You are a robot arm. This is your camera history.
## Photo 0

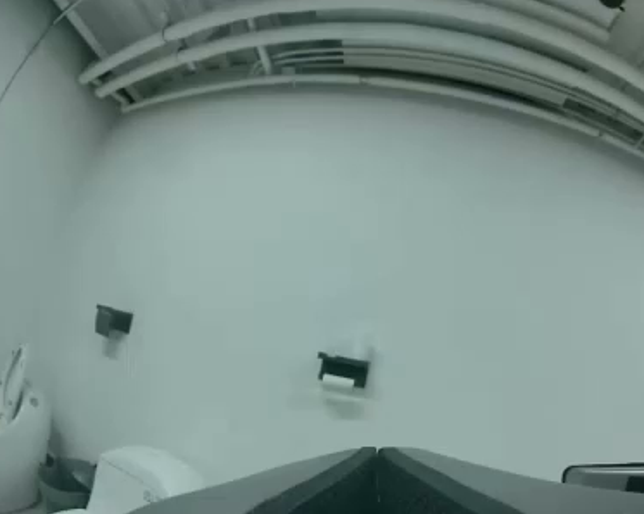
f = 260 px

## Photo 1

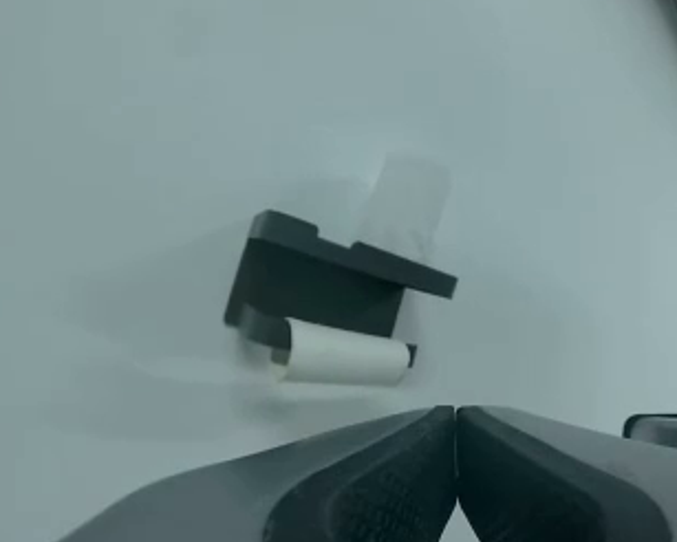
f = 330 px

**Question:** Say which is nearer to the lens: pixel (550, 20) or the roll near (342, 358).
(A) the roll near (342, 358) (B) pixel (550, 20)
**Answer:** A

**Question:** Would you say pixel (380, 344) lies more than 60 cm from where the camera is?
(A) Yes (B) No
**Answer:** B

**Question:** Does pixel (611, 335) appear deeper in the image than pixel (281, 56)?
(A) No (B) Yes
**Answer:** B

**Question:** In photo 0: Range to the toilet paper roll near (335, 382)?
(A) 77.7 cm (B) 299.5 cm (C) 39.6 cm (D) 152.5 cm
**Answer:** A

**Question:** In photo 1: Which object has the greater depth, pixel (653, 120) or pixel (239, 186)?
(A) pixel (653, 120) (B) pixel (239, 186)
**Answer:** A

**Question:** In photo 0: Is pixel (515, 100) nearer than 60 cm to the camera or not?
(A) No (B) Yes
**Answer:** A

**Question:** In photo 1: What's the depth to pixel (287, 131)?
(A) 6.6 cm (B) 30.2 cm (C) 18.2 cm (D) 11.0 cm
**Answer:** B

